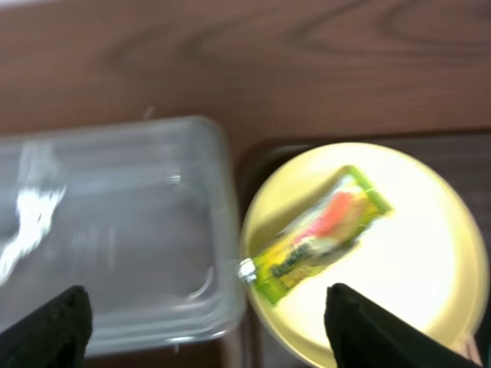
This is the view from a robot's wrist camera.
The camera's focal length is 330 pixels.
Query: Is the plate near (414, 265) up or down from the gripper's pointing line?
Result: It's down in the gripper's frame.
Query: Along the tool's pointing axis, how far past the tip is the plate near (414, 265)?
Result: 14.6 cm along the approach axis.
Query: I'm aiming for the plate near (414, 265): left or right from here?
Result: The plate near (414, 265)? right.
